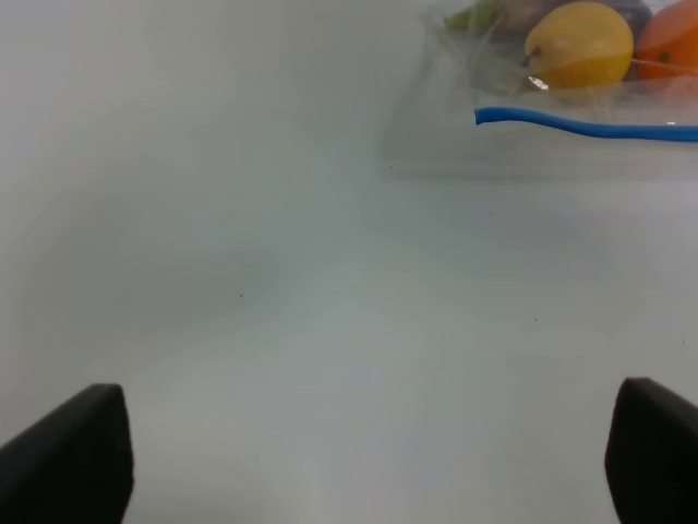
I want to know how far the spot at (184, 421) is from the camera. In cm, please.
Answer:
Roughly 38.1 cm.
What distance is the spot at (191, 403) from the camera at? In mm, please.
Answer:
Maybe 389 mm.
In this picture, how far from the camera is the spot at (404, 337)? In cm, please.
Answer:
Close to 41.7 cm.
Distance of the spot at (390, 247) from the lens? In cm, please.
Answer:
That's 46.2 cm.
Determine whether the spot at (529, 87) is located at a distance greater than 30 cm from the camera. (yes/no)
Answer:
yes
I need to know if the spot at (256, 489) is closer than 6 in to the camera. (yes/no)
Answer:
no
